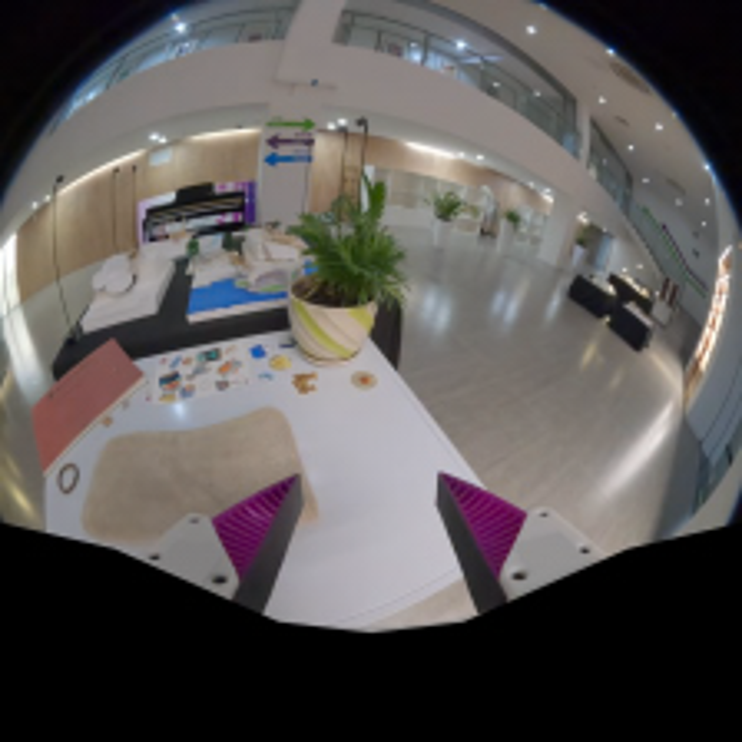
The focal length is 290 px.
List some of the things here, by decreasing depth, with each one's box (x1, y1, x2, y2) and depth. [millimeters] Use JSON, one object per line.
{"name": "potted green plant", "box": [497, 209, 523, 252], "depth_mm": 5291}
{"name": "potted green plant", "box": [424, 192, 467, 245], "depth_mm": 4335}
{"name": "sticker sheet", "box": [149, 341, 248, 404], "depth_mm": 524}
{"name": "potted green plant", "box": [288, 176, 407, 364], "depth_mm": 471}
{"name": "beige cloth mat", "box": [83, 407, 318, 547], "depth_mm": 289}

